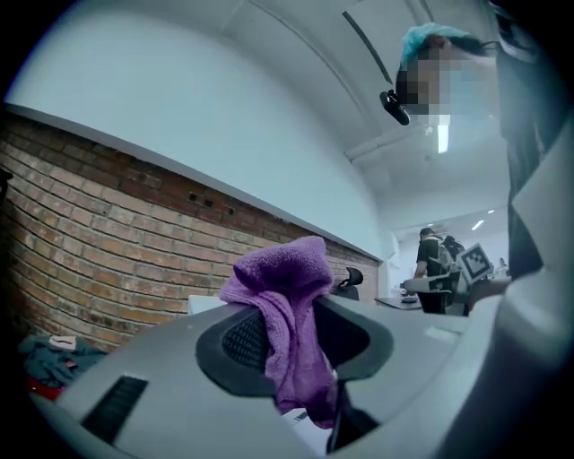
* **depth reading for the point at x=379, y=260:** 235.5 cm
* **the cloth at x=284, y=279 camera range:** 9.8 cm
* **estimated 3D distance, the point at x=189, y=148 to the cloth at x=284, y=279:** 61.4 cm
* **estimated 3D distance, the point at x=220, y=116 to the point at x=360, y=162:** 242.4 cm
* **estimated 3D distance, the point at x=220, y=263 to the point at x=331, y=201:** 95.9 cm
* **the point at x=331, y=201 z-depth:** 112.6 cm
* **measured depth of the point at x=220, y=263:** 57.6 cm
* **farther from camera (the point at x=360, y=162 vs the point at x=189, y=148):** The point at x=360, y=162
